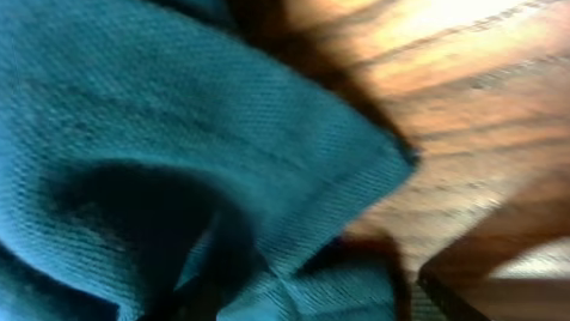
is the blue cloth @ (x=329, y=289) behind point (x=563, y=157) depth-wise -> yes
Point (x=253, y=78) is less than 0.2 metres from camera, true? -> yes
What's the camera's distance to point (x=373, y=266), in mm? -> Looks like 97 millimetres.
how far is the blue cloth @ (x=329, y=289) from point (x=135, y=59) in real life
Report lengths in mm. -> Roughly 68 millimetres.
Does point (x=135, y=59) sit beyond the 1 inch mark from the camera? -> yes
